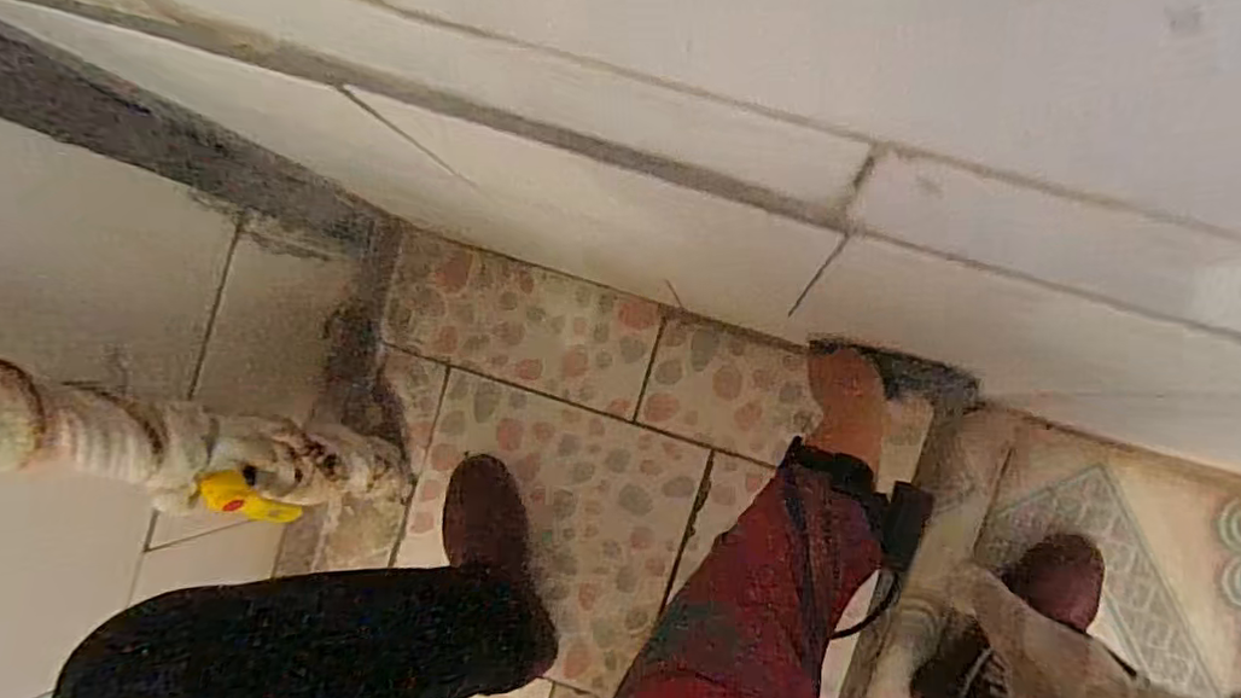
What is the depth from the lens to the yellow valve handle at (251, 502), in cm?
58.0
